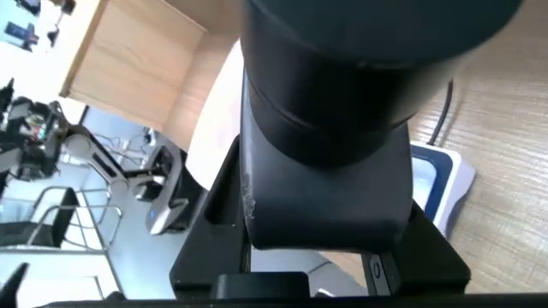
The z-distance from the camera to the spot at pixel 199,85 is 0.72 m.
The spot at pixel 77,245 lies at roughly 2.63 m from the camera.
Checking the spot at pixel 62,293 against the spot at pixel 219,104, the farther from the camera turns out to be the spot at pixel 62,293.
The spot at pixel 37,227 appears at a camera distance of 2.34 m.
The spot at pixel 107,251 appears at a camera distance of 2.67 m.
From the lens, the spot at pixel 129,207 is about 2.55 m away.
